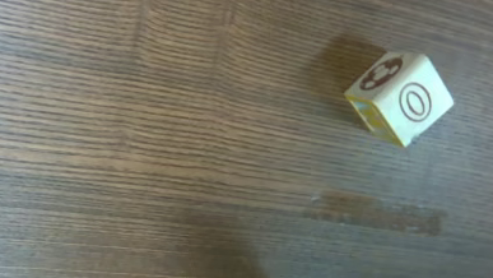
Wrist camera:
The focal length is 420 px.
What distance is the pale wooden cube at pixel (x=400, y=98) from the camera at? -> 0.180 metres
What's the grasp width for the pale wooden cube at pixel (x=400, y=98)? -> 0.040 metres
